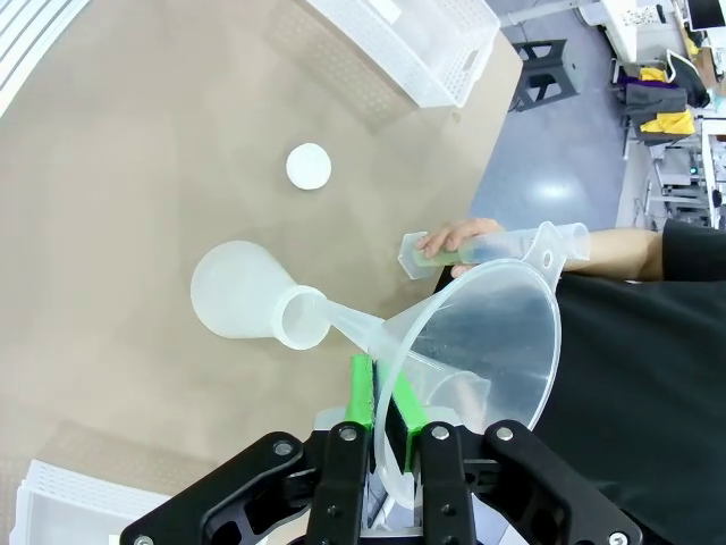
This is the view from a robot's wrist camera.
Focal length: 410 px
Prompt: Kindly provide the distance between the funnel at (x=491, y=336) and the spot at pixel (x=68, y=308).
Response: ~378 mm

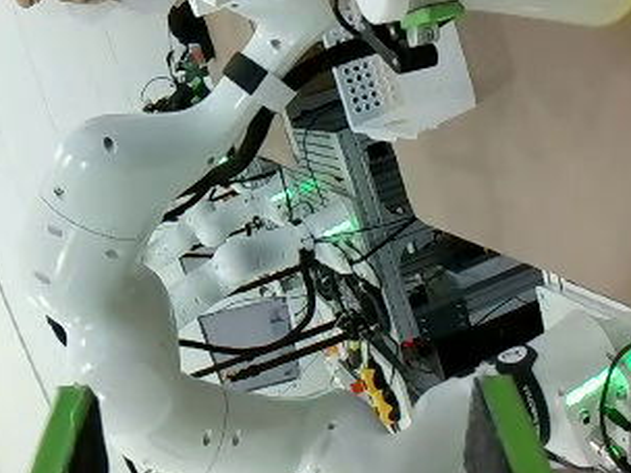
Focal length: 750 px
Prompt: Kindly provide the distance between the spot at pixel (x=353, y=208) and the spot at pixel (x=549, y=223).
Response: ~1261 mm

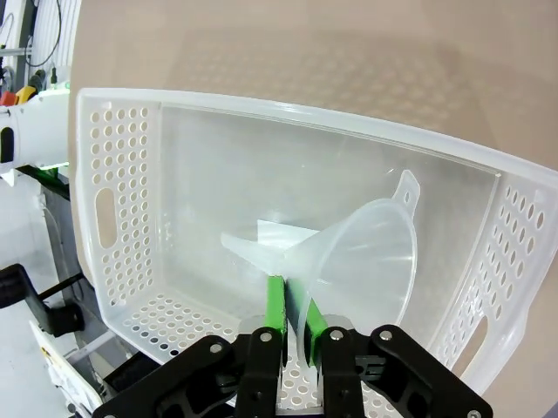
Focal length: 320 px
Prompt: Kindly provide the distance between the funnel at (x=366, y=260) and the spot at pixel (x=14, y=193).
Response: ~2565 mm

